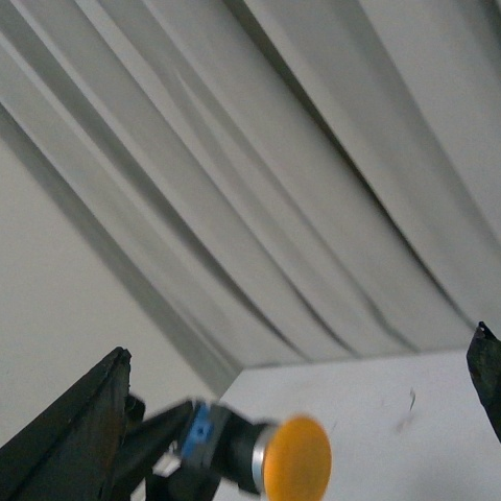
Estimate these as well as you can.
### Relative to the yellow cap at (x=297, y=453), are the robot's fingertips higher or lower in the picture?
higher

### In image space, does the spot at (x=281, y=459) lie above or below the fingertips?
below

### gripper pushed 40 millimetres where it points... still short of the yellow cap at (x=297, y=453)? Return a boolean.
false

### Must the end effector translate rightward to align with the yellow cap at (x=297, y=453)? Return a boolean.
true

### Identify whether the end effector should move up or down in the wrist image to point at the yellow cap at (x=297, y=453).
down

